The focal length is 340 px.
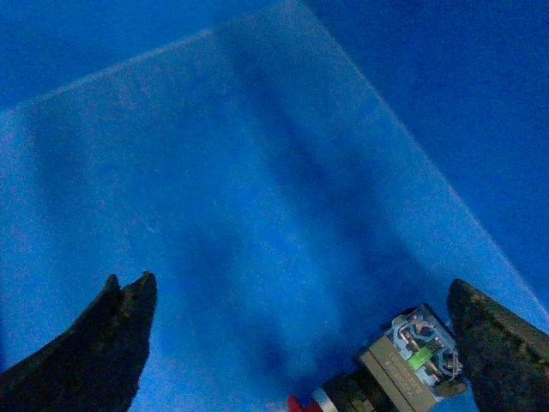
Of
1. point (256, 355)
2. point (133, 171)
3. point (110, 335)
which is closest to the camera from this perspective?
point (110, 335)

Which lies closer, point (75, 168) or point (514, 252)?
point (514, 252)

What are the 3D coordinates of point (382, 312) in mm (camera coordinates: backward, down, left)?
(-192, 58, -61)

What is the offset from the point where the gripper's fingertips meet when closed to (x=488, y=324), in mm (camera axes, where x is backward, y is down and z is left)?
(17, 6, -45)

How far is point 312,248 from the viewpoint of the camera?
0.685 feet

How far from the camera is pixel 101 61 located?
26.4 centimetres

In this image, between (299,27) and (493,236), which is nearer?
(493,236)

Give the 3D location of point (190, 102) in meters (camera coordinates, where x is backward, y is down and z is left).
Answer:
(-0.256, -0.081, 0.063)

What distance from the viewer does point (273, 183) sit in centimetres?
22.7

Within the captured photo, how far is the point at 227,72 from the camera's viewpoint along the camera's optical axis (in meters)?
0.26

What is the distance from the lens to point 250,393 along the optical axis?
0.594 ft

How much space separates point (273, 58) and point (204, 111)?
0.07 meters

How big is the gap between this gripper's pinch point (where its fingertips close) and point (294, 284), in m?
0.10

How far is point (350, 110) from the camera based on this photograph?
0.24 meters

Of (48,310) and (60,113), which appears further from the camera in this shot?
(60,113)

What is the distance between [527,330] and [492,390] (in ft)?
0.06

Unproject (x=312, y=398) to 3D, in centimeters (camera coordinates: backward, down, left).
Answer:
(-17.3, 9.6, -2.0)

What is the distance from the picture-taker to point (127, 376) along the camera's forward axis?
84 mm

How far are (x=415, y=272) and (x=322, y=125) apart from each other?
11.6 centimetres

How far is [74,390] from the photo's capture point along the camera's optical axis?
66 mm

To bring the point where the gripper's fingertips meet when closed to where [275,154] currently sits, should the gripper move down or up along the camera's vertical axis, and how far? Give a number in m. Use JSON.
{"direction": "up", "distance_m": 0.061}

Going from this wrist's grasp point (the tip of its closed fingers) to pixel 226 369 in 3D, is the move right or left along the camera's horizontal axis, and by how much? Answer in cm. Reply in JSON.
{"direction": "left", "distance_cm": 3.4}

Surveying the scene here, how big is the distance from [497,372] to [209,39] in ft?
0.93

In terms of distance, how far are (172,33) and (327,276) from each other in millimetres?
223

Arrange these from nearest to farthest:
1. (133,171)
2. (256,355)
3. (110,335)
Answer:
(110,335), (256,355), (133,171)

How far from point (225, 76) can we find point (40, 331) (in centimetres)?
21.1

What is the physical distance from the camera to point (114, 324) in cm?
7.8
